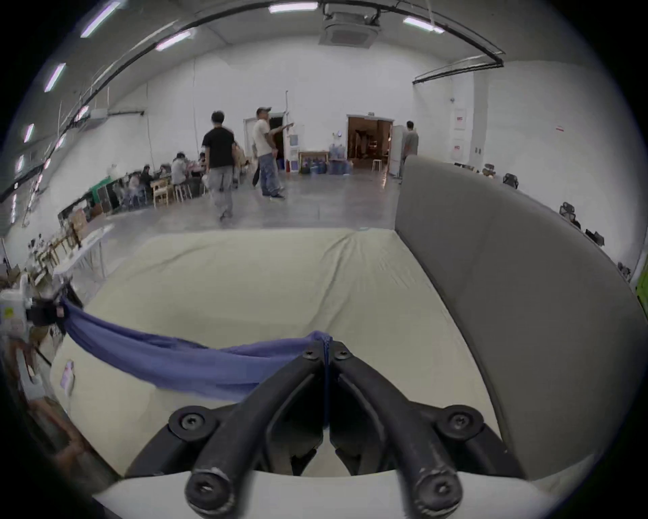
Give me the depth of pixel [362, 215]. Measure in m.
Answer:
2.890 m, roughly.
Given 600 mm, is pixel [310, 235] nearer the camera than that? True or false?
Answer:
false
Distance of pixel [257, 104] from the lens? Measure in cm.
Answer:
The camera is 476.8 cm from pixel [257, 104].
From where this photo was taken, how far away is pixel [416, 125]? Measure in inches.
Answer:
I'd estimate 209.2 in.
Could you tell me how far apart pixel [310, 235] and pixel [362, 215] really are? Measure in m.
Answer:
It comes to 1.950 m.
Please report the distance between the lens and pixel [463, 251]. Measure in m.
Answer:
0.556 m, roughly.
